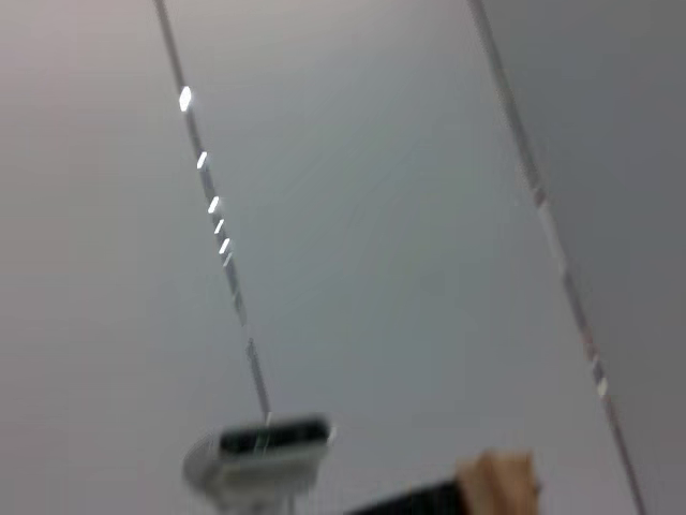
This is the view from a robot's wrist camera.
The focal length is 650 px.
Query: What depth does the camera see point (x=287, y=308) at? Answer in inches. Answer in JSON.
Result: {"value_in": 31.4}
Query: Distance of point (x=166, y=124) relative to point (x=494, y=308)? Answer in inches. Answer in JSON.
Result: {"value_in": 18.6}
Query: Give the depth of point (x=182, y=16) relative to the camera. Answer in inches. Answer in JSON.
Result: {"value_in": 32.7}
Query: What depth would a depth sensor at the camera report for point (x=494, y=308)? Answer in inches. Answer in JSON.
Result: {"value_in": 32.8}
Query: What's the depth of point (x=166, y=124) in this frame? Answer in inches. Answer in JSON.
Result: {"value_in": 31.9}
